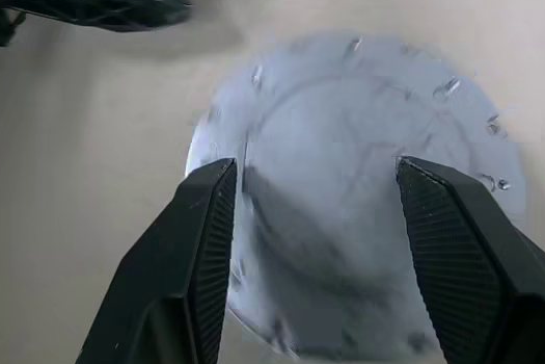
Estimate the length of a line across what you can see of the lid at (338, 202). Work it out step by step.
Physical size ≈ 8.5 cm
Endpoints: (248, 326), (441, 63)
Size in the image = √((441 - 248)² + (326 - 63)²) = 326 px
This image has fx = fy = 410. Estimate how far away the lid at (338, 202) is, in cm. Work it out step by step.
Distance from the camera = focal length × physical size / size in the image = 410 × 8.5 / 326 = 10.7 cm
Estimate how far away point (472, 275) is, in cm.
6.7
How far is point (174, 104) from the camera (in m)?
0.178
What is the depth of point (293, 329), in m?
0.090
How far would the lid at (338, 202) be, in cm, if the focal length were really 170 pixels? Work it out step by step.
Distance from the camera = focal length × physical size / size in the image = 170 × 8.5 / 326 = 4.4 cm
